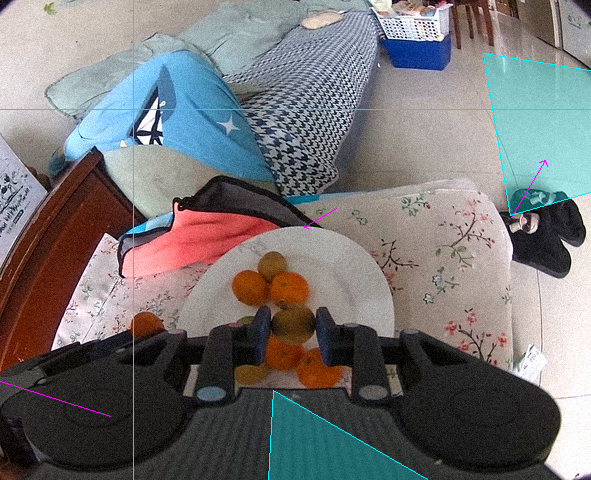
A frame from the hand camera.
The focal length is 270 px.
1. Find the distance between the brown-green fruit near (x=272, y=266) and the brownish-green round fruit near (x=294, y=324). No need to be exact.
114 mm.
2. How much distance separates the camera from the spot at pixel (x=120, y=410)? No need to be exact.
43 mm.
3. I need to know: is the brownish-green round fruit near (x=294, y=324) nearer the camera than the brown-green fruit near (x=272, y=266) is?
Yes.
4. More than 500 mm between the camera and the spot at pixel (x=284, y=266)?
No.
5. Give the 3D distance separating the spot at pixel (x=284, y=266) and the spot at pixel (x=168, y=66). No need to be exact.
265 mm.
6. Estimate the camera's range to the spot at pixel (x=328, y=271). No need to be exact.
242 mm.
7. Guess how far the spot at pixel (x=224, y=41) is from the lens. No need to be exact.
839 mm.
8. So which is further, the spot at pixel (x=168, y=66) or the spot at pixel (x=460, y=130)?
The spot at pixel (x=460, y=130).
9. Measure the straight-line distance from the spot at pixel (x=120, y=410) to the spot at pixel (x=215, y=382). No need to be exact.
25 mm.
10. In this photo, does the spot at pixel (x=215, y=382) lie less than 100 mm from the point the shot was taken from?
Yes.
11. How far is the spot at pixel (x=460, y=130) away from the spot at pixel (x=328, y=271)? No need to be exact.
888 mm.
